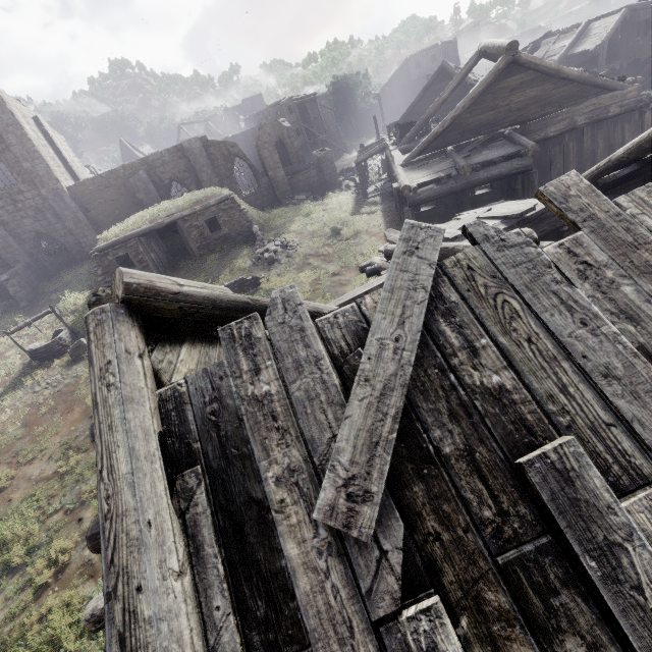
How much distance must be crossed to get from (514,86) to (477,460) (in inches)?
615

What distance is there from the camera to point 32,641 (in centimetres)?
668

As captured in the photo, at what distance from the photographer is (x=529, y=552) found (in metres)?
1.95

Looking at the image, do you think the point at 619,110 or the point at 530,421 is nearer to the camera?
the point at 530,421

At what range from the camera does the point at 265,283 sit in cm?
1644

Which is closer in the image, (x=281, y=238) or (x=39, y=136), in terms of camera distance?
(x=281, y=238)

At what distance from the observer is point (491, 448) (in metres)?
2.20

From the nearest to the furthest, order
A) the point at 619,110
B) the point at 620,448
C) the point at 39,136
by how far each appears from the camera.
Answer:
1. the point at 620,448
2. the point at 619,110
3. the point at 39,136

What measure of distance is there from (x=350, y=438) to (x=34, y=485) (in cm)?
1343

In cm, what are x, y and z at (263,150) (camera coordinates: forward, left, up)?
(2656, 510, 1432)

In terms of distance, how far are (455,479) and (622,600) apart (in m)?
0.95

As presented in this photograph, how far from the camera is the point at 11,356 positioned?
17.1 m

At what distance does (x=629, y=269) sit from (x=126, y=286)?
13.5 ft

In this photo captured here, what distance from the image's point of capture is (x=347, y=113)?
204 feet

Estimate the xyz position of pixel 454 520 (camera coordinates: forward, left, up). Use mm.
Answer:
(2070, -818, -1232)

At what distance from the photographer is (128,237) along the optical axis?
18.5 m

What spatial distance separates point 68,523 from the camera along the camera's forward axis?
913cm

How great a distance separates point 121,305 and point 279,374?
1556 mm

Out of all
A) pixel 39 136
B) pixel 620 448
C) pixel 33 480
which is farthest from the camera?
pixel 39 136

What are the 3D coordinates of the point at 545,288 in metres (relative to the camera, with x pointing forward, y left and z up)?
(2.56, -1.72, 0.29)

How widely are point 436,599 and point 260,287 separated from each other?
15.5 m

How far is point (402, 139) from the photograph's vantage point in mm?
18719
